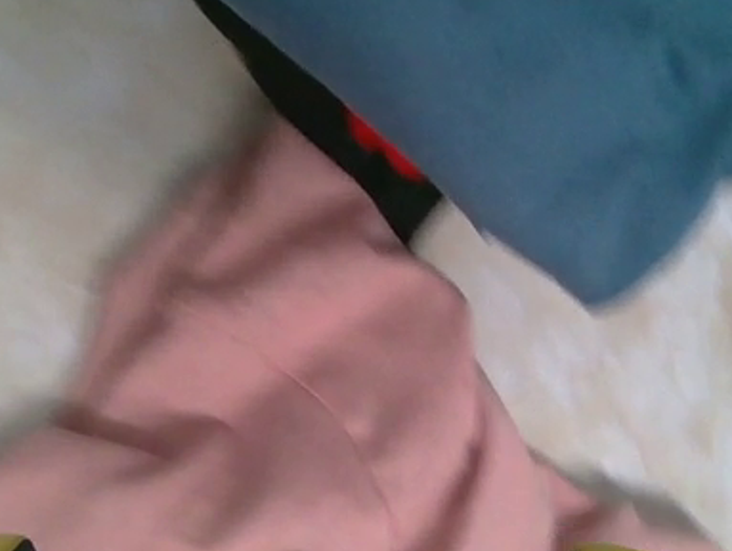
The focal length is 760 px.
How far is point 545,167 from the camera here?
21.5cm

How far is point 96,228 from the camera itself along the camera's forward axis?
0.230 m

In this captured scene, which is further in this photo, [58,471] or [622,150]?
[622,150]

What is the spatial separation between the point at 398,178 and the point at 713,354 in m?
0.200

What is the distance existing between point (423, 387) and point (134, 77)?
13.9 cm

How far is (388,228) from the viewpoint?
9.99 inches

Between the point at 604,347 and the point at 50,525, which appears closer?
the point at 50,525

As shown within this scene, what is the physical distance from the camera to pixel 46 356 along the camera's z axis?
0.216 meters

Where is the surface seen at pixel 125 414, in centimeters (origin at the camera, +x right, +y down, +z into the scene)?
(-7.2, 4.2, 21.9)

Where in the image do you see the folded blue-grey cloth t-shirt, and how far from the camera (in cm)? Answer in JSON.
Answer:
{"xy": [555, 10], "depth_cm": 20.7}

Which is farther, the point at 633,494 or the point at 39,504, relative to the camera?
the point at 633,494

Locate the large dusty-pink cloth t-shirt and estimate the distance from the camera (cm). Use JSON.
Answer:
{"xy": [306, 507], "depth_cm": 22.6}

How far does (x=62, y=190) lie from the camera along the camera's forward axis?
227 millimetres

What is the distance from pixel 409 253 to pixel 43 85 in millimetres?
129

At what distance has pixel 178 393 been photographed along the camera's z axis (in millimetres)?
228

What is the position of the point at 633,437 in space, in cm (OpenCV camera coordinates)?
(11.5, 7.0, 33.3)

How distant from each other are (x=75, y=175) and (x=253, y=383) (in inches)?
3.41

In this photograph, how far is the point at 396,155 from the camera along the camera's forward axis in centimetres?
25.0

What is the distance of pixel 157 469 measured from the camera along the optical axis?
21.1cm
